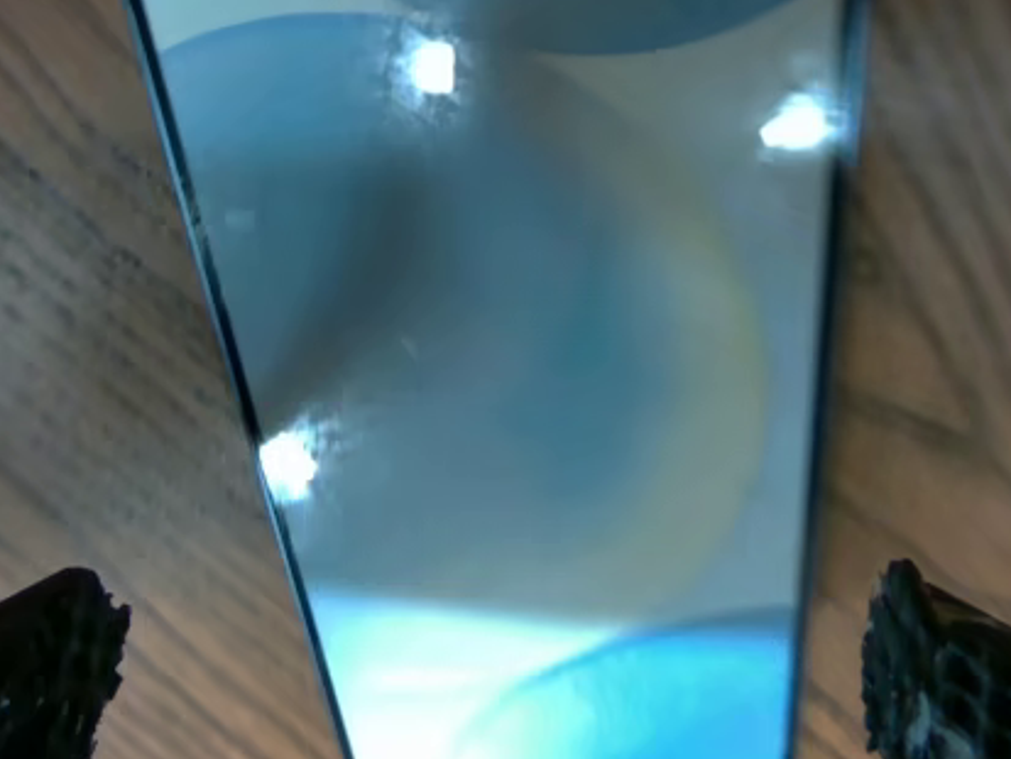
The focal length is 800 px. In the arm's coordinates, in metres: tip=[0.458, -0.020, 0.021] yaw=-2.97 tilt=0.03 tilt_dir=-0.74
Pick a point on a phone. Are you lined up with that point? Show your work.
Phone: pixel (507, 89)
Where the gripper would land: (497, 525)
Error right in the picture ≈ 0.001 m
Error up in the picture ≈ 0.059 m
Picture right, in the arm's axes = (cos(yaw), sin(yaw)) = (cos(-2.97), sin(-2.97)) = (-0.985, -0.171)
Picture up, in the arm's axes = (-sin(yaw), cos(yaw)) = (0.171, -0.985)
Move = error right × picture right + error up × picture up = 0.001 × (-0.985, -0.171) + 0.059 × (0.171, -0.985) = (0.009, -0.058) m
Target = tip + move = (0.458, -0.020) + (0.009, -0.058) = (0.467, -0.078) m
Distance to move = √(0.009² + (-0.058)²) = 0.059 m
Lined up (within 0.02 m)? 0.059 ≥ 0.02, so no
